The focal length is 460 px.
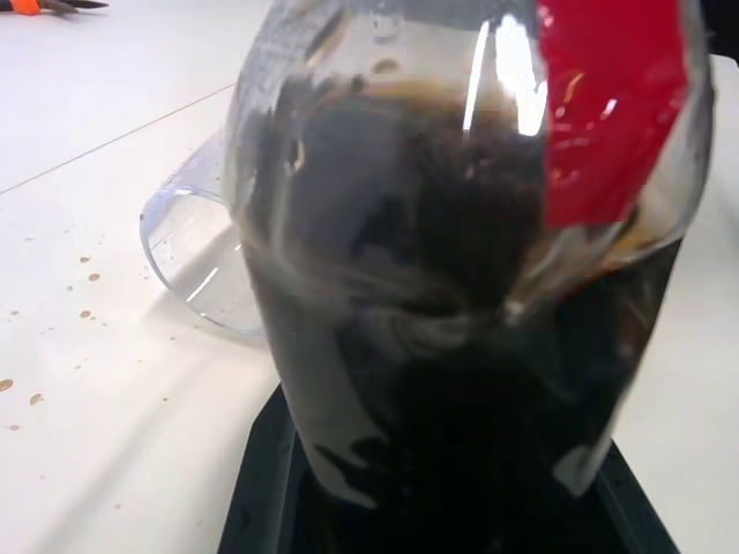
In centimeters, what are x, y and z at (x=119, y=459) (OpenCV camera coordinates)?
(-7.0, 5.0, 12.7)

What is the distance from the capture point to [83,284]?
0.179 m

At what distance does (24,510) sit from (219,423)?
0.167 feet

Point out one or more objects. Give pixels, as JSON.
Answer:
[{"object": "wine glass", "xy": [189, 247]}, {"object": "bottle", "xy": [461, 264]}]

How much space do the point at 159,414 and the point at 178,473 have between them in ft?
0.069

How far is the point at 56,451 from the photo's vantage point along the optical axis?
12.8cm

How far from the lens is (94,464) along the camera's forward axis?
0.126 metres

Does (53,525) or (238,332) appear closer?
(53,525)

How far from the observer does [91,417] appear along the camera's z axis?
0.448 ft

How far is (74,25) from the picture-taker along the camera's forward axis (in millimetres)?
441

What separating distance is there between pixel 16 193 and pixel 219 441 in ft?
0.599

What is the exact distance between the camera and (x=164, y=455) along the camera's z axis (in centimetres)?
12.9

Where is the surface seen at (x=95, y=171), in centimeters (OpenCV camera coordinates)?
(-14.5, -5.9, 24.1)

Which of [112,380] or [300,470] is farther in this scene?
[112,380]

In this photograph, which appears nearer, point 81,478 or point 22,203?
point 81,478

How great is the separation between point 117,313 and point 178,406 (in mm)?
52

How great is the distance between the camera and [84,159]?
9.83 inches

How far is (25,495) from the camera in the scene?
4.68 inches
